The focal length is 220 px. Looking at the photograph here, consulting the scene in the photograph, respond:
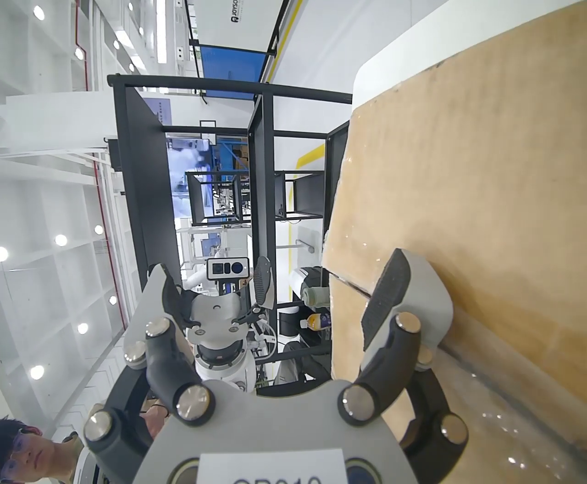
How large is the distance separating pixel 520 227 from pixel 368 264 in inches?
3.27

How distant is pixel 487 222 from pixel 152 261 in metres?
0.674

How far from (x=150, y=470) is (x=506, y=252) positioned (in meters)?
0.120

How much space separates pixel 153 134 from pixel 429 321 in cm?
79.9

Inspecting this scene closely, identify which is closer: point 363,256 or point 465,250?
point 465,250

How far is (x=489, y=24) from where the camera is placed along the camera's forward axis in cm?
18.7

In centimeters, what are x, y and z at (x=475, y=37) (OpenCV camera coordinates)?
(19.6, -21.3, 20.3)

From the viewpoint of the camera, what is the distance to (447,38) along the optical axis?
233 mm

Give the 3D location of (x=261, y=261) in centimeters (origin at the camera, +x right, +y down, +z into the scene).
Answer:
(-3.0, 2.4, 26.0)

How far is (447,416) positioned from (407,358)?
2.1 centimetres

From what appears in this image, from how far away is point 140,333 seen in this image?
81mm

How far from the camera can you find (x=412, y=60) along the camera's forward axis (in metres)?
0.286

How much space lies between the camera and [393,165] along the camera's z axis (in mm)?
122

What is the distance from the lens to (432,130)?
3.82 inches

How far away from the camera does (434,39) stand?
24.8 centimetres

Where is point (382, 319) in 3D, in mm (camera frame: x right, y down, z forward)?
(35, 28, 81)

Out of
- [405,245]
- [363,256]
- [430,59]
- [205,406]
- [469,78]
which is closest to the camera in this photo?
[205,406]

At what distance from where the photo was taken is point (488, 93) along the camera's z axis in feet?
0.241

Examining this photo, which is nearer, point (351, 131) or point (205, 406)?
point (205, 406)

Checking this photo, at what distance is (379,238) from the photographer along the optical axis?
0.136 m

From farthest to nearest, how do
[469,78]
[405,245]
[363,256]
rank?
[363,256] > [405,245] > [469,78]
